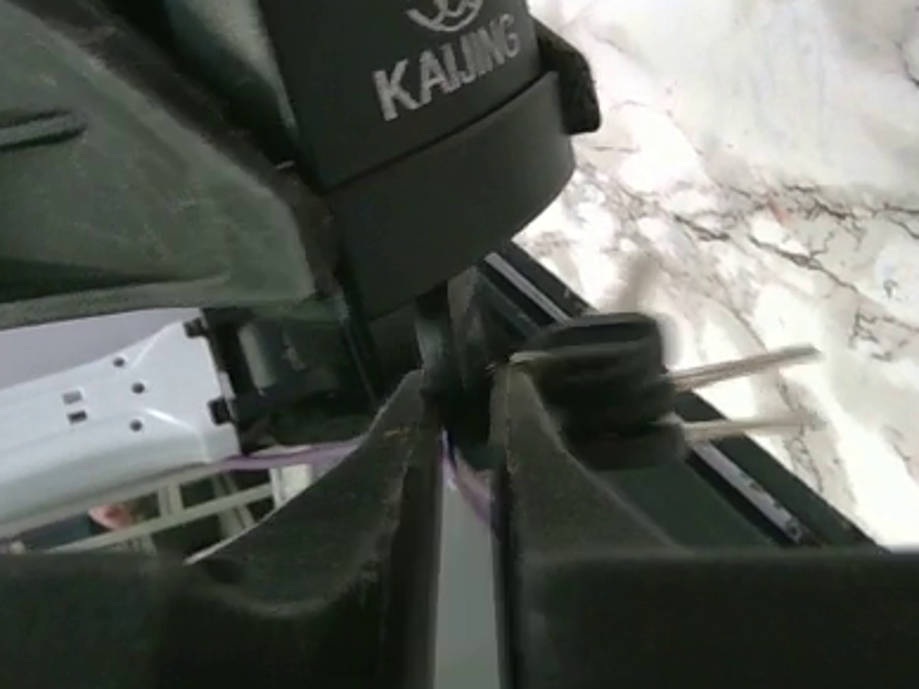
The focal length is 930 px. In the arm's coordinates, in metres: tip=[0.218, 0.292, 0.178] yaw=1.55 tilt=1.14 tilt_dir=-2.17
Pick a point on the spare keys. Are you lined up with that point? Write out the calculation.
Spare keys: at (612, 370)
Where the gripper would land if it went straight down: (618, 350)
Error right in the picture ≈ 0.005 m
Error up in the picture ≈ -0.001 m
Picture right, in the arm's axes = (cos(yaw), sin(yaw)) = (cos(1.55), sin(1.55)) = (0.021, 1.000)
Picture up, in the arm's axes = (-sin(yaw), cos(yaw)) = (-1.000, 0.021)
Move = error right · picture right + error up · picture up = 0.005 · (0.021, 1.000) + (-0.001) · (-1.000, 0.021) = (0.001, 0.005) m
Target = tip + move = (0.218, 0.292) + (0.001, 0.005) = (0.219, 0.297) m
Distance to move = √(0.001² + 0.005²) = 0.005 m
Lined up (within 0.02 m)? 0.005 < 0.02, so yes
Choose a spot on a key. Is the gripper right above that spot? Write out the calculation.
Key: at (436, 335)
Where the gripper would land if it went straight down: (618, 350)
Error right in the picture ≈ 0.007 m, after correcting for the viewing angle (in raw pixels, the point is left of the landing spot)
Error up in the picture ≈ 0.013 m
Picture right, in the arm's axes = (cos(yaw), sin(yaw)) = (cos(1.55), sin(1.55)) = (0.021, 1.000)
Picture up, in the arm's axes = (-sin(yaw), cos(yaw)) = (-1.000, 0.021)
Move = error right · picture right + error up · picture up = 0.007 · (0.021, 1.000) + 0.013 · (-1.000, 0.021) = (-0.013, 0.007) m
Target = tip + move = (0.218, 0.292) + (-0.013, 0.007) = (0.205, 0.299) m
Distance to move = √((-0.013)² + 0.007²) = 0.015 m
Lined up (within 0.02 m)? 0.015 < 0.02, so yes
